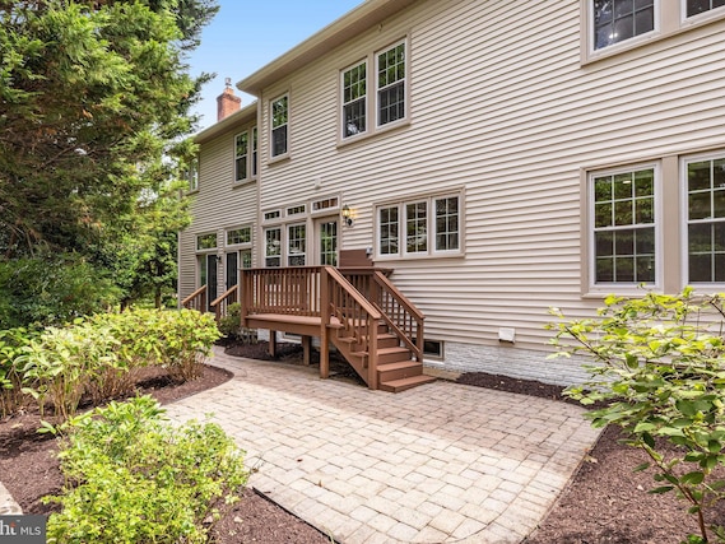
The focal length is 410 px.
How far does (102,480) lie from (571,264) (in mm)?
5375

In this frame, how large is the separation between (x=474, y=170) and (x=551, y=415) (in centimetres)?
376

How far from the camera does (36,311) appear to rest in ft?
16.6

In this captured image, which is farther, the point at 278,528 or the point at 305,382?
the point at 305,382

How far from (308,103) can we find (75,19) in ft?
18.1

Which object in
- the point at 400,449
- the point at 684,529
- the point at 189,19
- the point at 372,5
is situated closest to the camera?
the point at 684,529

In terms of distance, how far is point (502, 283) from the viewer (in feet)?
19.9

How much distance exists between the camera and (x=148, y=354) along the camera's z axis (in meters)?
5.23

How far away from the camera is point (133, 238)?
816 centimetres

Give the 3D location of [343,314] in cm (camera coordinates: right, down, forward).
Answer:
(-29, 64, 618)

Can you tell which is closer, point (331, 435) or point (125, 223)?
point (331, 435)

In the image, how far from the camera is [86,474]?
6.85ft

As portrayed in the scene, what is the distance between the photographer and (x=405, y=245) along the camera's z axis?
7322mm

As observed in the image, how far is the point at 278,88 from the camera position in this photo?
10.1 meters

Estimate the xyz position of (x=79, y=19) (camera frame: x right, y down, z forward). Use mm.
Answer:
(-2910, -2597, 4234)

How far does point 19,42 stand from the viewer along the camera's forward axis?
4.02m

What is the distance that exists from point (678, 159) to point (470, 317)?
3.30m

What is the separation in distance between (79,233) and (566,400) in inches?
307

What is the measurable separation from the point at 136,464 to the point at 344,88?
315 inches

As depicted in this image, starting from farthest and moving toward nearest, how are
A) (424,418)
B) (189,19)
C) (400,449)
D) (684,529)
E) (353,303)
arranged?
(189,19)
(353,303)
(424,418)
(400,449)
(684,529)

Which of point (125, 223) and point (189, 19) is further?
point (189, 19)

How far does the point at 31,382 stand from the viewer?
469 centimetres

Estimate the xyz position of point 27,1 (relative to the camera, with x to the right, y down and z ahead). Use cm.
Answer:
(-386, -311, 474)
